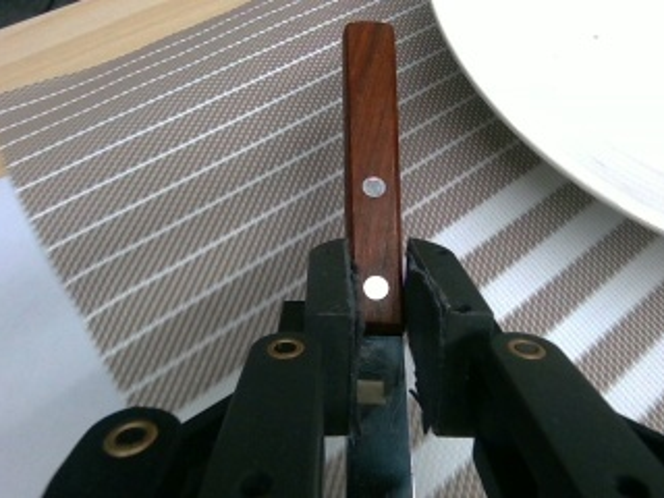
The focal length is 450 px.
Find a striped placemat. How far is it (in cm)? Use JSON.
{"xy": [171, 148], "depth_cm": 15.5}
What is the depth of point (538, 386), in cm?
6.2
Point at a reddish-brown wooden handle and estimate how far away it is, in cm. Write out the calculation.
Pixel: (372, 216)
Edges: (348, 179), (400, 177)
Span in the image = √((400 - 348)² + (179 - 177)²) = 52 px
Physical span ≈ 1.2 cm
Depth = focal length × physical span / span in the image = 450 × 1.2 / 52 = 10.4 cm
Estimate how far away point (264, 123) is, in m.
0.16
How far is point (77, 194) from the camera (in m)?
0.15
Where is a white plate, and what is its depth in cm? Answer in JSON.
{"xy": [629, 86], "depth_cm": 17.3}
